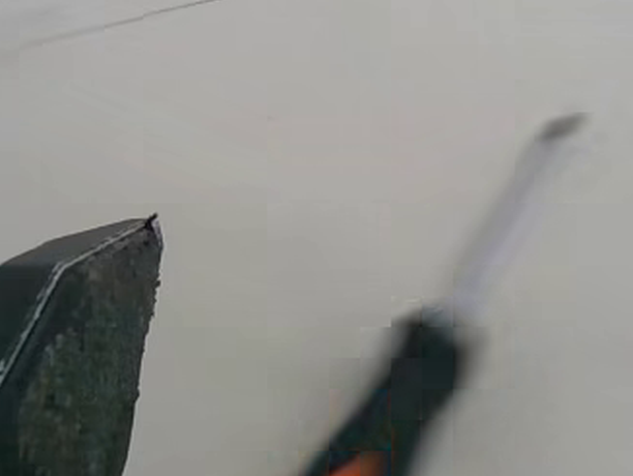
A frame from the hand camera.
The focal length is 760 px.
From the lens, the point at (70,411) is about 0.072 metres away.
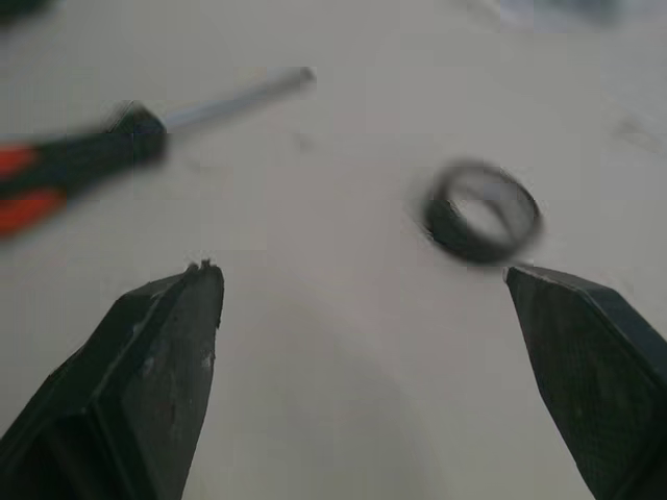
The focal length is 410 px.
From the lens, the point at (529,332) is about 0.089 metres away.
